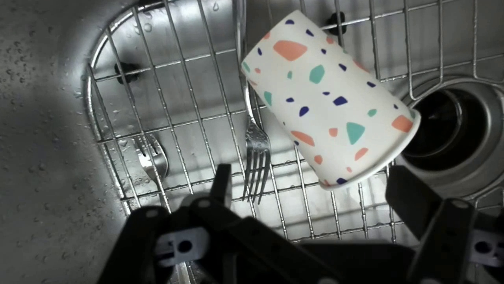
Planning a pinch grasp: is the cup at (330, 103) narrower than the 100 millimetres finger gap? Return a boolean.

True

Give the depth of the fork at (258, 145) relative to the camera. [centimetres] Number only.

27

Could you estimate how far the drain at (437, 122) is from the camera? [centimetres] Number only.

34

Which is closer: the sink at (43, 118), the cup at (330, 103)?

cup

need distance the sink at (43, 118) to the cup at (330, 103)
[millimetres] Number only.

223

